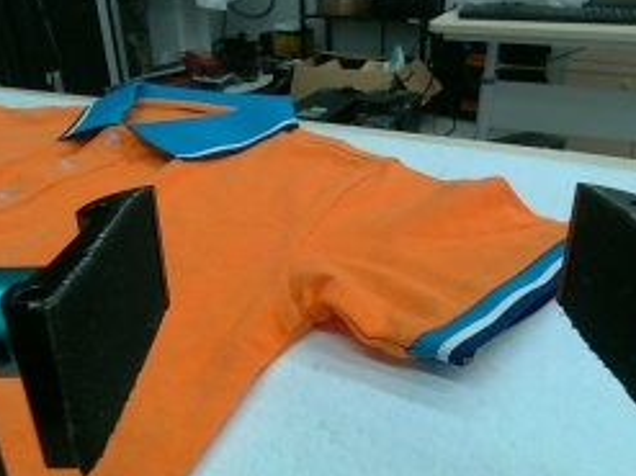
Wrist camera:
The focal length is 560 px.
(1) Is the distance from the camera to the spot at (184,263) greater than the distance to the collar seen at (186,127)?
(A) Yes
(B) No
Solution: B
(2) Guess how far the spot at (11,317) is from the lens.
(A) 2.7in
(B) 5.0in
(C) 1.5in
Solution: A
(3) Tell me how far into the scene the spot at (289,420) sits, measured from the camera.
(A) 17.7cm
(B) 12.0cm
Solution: A
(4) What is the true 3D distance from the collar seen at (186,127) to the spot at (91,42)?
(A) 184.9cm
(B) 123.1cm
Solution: A
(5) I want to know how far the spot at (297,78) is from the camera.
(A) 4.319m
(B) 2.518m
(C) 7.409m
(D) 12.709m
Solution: B
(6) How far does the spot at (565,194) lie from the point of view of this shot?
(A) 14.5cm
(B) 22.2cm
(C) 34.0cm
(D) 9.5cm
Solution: C
